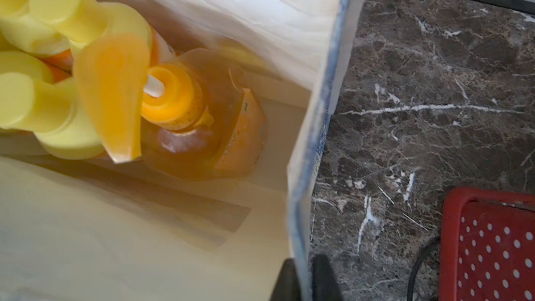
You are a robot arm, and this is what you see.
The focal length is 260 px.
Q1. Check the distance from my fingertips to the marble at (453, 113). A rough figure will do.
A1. 38 centimeters.

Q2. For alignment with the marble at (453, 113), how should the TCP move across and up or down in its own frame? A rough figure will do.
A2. Right: 22 centimeters, down: 8 centimeters.

